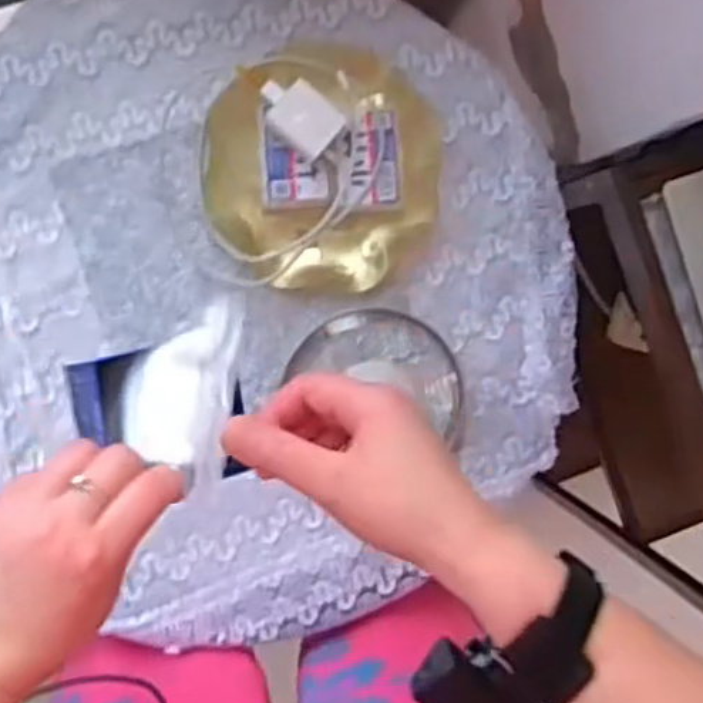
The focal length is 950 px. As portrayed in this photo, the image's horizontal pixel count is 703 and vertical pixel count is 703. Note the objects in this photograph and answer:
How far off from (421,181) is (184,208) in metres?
0.199

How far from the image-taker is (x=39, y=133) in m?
0.777

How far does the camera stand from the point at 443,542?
434 millimetres

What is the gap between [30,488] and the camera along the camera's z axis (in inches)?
17.65

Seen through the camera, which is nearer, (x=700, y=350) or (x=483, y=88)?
(x=700, y=350)

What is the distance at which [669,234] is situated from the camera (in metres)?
0.722

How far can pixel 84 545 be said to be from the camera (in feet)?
1.419

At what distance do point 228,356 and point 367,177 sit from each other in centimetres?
33.1

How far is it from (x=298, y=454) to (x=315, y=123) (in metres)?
0.375

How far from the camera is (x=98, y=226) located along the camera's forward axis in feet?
2.577

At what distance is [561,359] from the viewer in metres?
0.812

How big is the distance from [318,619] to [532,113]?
581mm

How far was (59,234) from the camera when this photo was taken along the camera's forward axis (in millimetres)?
782

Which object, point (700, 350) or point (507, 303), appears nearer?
point (700, 350)

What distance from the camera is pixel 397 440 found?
44.9 cm

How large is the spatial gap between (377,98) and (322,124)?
0.066 meters

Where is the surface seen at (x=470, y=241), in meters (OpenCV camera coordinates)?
(0.103, -0.097, 0.813)

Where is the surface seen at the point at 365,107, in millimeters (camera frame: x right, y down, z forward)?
(11, -201, 764)

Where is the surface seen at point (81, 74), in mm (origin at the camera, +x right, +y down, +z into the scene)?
(-219, -228, 773)

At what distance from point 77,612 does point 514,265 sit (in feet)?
1.619
